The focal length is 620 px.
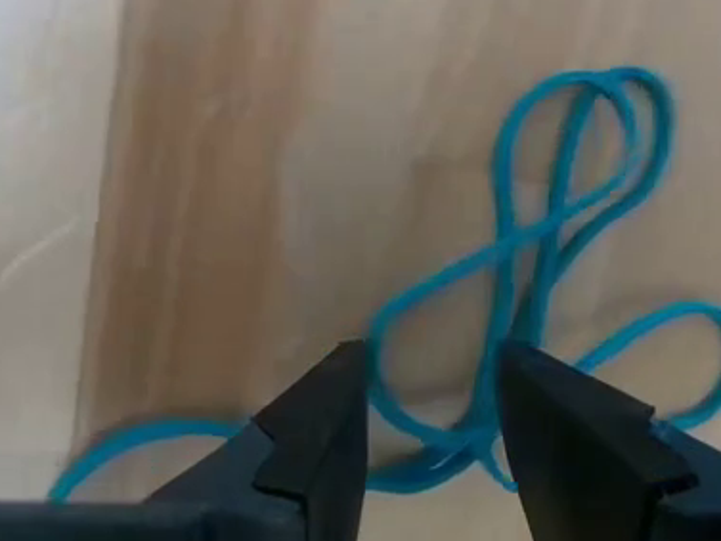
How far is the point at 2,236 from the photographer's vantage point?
8.6cm

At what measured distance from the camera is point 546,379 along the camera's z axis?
8.6cm

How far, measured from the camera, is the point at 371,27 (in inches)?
3.73

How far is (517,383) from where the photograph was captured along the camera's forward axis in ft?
0.301

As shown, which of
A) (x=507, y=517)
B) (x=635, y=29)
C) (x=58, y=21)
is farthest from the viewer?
(x=507, y=517)

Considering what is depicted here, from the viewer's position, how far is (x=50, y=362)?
0.306ft

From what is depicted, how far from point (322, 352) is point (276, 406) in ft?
0.101

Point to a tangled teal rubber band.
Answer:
[544,281]

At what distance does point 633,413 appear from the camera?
0.075 m

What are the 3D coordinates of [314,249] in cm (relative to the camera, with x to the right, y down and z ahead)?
(-0.7, -0.3, 10.2)

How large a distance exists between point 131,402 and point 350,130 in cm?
5.6

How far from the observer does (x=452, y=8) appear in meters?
0.098

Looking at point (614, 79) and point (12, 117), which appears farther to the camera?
point (614, 79)

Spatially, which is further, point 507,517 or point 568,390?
point 507,517

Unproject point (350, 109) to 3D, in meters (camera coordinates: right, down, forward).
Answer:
(-0.001, -0.025, 0.097)

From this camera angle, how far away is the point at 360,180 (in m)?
0.101

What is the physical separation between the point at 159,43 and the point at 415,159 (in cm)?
4.3

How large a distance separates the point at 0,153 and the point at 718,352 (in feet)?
0.487
